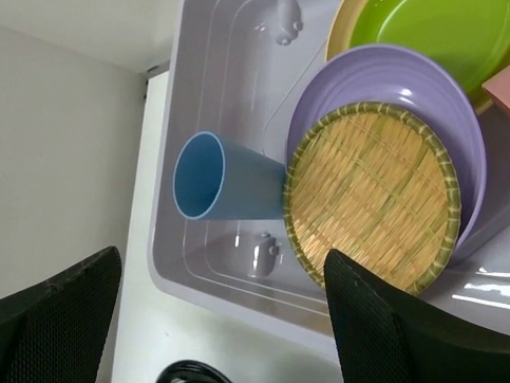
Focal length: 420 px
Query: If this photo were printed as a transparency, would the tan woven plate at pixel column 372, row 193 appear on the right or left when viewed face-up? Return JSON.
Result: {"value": "right"}
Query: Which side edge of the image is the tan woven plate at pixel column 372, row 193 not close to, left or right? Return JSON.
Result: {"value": "left"}
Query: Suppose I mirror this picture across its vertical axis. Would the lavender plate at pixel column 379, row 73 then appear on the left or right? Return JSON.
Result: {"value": "left"}
